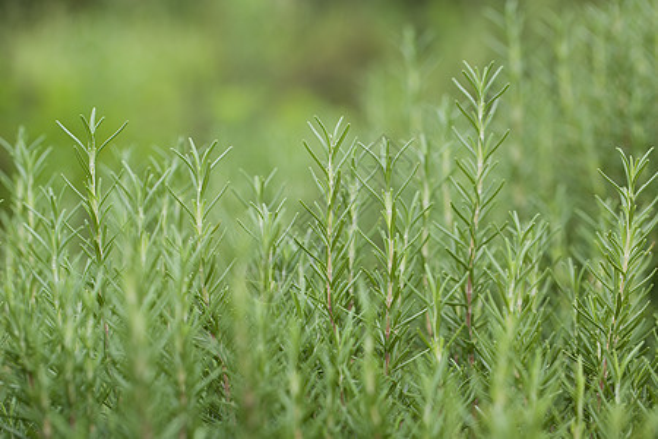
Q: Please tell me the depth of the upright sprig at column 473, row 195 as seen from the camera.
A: The depth is 0.607 meters.
